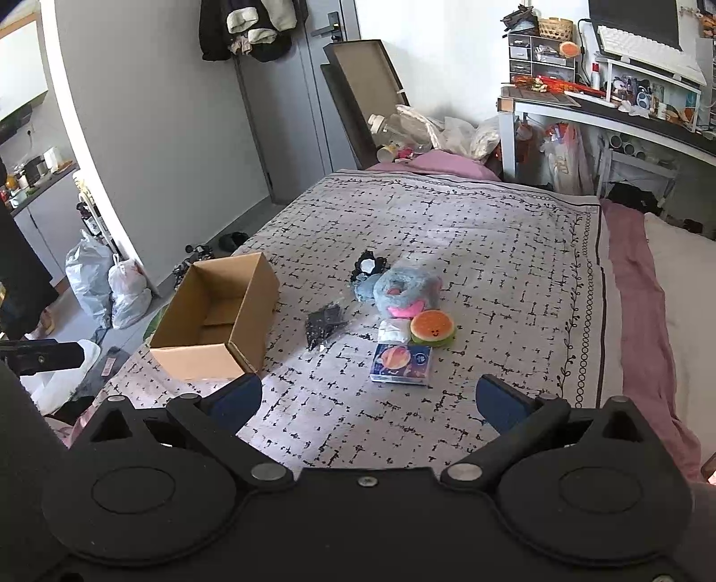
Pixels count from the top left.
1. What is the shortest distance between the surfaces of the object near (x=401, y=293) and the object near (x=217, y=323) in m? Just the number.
0.172
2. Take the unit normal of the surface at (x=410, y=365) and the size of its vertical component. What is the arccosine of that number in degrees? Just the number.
3
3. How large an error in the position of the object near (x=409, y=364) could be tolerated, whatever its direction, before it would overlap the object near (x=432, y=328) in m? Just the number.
0.014
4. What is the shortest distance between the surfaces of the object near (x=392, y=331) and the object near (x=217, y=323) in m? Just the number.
0.173
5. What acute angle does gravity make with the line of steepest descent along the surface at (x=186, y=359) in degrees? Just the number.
3
